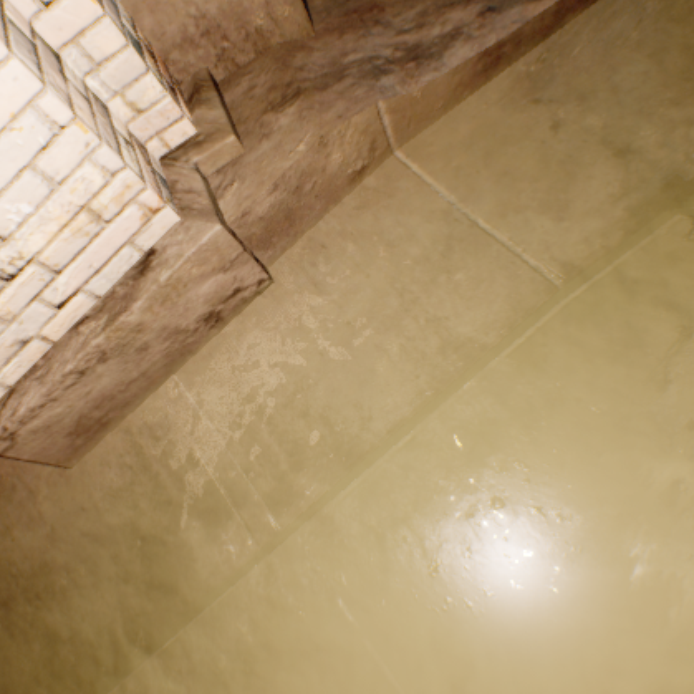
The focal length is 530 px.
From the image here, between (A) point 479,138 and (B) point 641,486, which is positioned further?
(A) point 479,138

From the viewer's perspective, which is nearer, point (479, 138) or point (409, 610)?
point (409, 610)

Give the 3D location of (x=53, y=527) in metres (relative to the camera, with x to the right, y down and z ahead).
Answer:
(-1.07, 0.66, 1.81)

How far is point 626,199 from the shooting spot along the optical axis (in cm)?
169

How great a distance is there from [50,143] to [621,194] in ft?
5.24

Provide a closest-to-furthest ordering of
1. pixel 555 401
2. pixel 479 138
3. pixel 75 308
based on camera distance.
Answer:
1. pixel 75 308
2. pixel 555 401
3. pixel 479 138

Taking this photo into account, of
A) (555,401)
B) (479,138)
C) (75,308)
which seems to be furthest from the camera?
(479,138)

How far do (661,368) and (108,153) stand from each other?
5.32ft

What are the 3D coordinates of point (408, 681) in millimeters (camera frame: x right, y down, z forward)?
(159, 927, 1536)

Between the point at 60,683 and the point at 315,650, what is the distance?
2.85ft

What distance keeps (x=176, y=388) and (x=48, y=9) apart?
1183 millimetres

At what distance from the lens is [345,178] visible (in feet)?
5.96

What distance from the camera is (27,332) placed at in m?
1.46

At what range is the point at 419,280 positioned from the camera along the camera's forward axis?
177cm

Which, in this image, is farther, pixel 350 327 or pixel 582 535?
pixel 350 327

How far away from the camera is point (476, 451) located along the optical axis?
169 cm

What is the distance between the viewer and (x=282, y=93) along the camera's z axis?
173 cm

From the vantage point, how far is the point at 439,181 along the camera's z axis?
6.04 feet

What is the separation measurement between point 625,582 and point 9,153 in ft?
6.07

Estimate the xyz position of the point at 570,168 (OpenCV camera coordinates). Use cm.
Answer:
(68, -56, 176)

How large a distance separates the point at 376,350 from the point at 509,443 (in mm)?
477

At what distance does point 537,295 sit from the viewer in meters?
1.67

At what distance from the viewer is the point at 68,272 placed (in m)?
1.42
